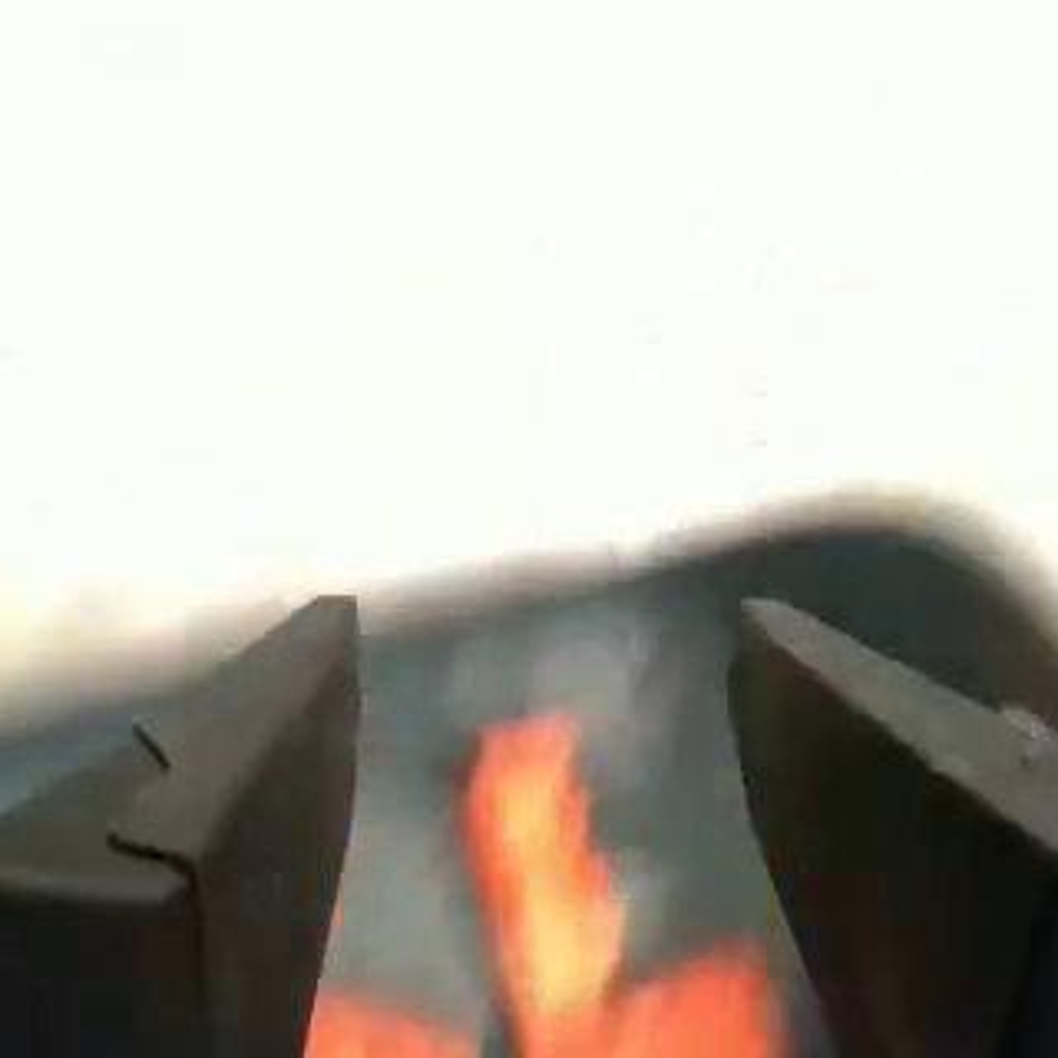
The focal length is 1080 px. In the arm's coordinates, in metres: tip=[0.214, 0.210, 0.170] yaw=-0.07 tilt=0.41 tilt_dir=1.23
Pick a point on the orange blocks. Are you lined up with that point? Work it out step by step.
Orange blocks: at (533, 828)
Going straight down, the gripper lands at: (406, 562)
Offset right in the picture: about 0.032 m
Offset up in the picture: about -0.067 m
Picture right, in the arm's axes = (cos(yaw), sin(yaw)) = (cos(-0.07), sin(-0.07)) = (0.998, -0.070)
Picture up, in the arm's axes = (-sin(yaw), cos(yaw)) = (0.070, 0.998)
Move = offset right * picture right + offset up * picture up = 0.032 * (0.998, -0.070) + (-0.067) * (0.070, 0.998) = (0.027, -0.069) m
Target = tip + move = (0.214, 0.210) + (0.027, -0.069) = (0.241, 0.141) m
Length of the move = sqrt(0.027^2 + (-0.069)^2) = 0.074 m
Lined up (within 0.02 m)? 0.074 >= 0.02, so no
